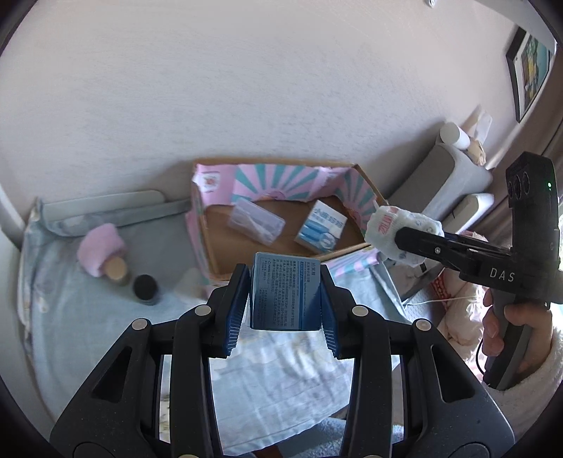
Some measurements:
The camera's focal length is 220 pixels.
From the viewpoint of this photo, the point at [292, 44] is 192 mm away.
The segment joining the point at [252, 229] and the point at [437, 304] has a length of 836 mm.
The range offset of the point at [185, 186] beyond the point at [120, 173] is 73 mm.
